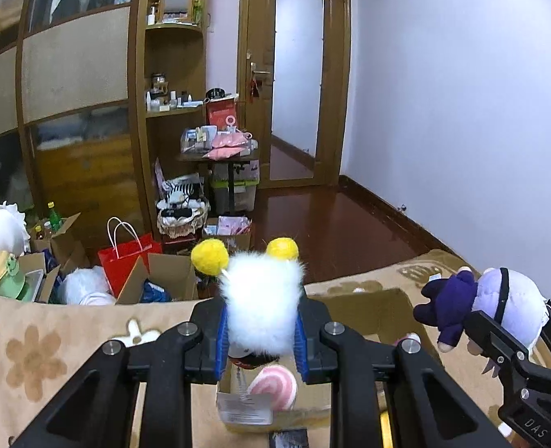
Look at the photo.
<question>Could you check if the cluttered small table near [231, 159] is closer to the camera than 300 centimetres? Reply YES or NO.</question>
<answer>YES.</answer>
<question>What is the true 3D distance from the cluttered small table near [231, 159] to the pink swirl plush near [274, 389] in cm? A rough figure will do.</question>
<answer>99</answer>
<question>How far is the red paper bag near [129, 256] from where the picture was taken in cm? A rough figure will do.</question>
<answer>74</answer>
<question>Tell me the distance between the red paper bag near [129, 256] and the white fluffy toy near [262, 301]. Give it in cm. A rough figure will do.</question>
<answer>81</answer>
